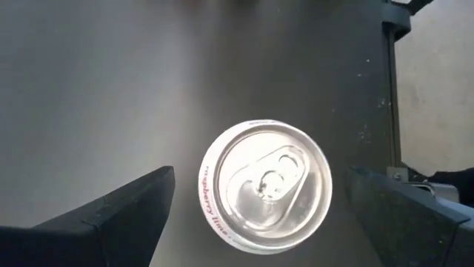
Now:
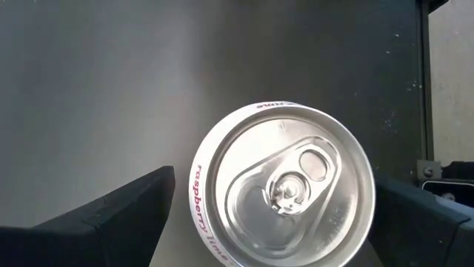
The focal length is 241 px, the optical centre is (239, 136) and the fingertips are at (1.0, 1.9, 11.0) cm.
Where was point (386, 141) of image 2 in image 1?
[361, 149]
